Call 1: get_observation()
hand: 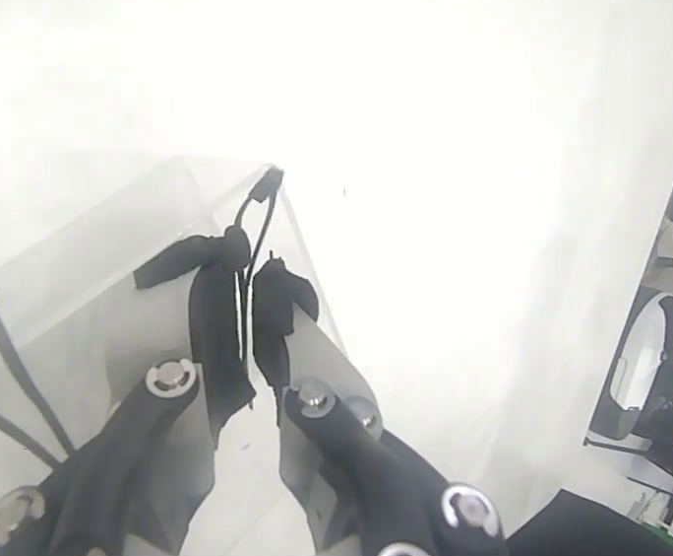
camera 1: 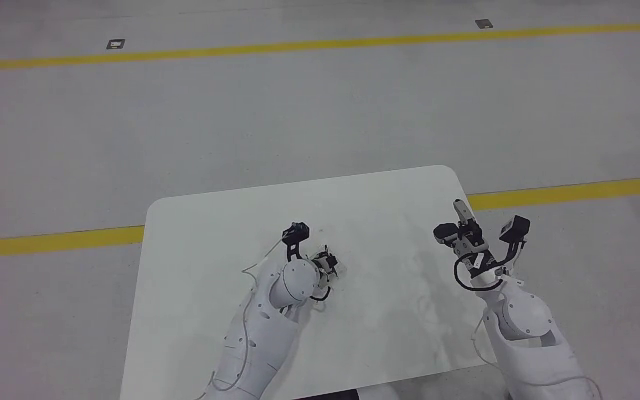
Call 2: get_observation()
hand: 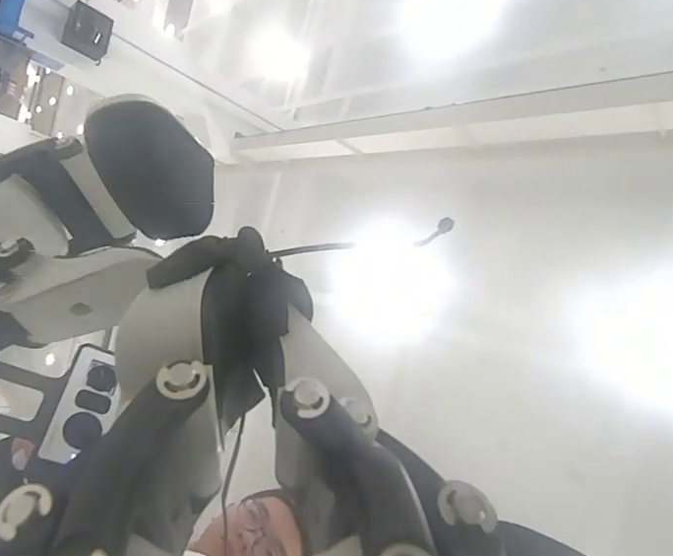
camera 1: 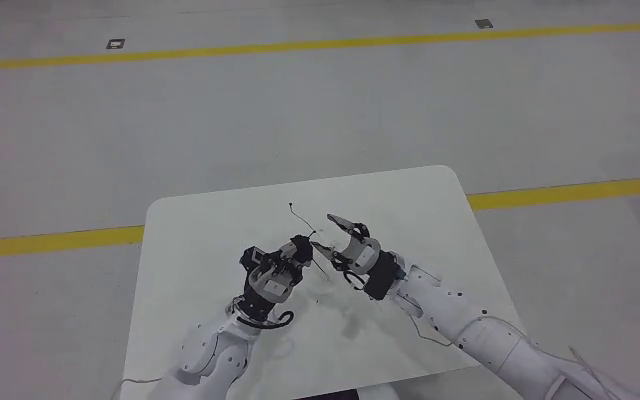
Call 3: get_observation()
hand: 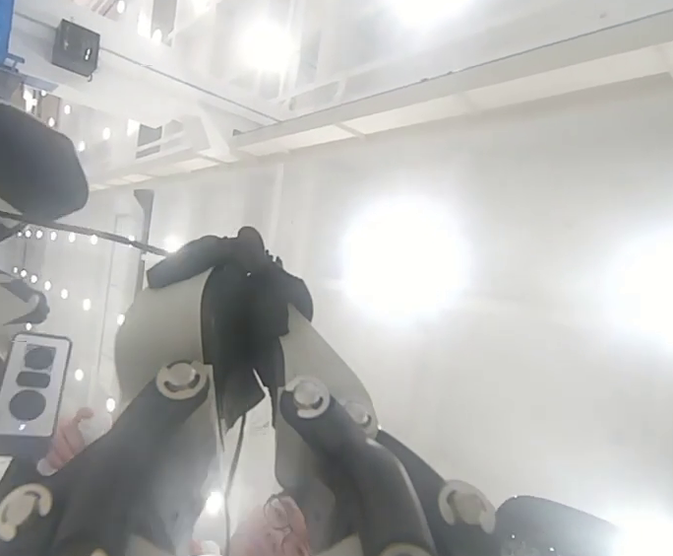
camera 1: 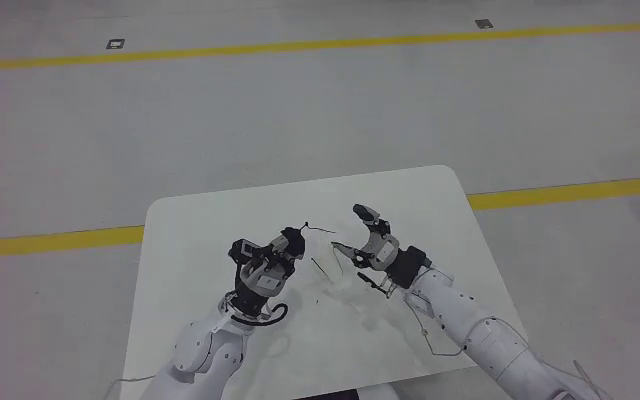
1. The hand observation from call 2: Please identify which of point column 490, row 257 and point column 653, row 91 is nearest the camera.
point column 653, row 91
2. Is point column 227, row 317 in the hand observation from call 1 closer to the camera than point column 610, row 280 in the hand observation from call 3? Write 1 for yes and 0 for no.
1
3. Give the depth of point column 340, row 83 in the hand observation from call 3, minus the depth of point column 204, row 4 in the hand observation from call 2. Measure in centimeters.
-78.9 cm
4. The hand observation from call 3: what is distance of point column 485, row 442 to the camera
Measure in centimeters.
421.9 cm
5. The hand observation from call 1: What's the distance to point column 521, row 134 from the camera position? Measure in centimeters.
25.8 cm
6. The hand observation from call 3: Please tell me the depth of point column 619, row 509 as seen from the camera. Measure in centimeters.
368.1 cm
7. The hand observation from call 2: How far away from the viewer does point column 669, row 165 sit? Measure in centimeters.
371.9 cm
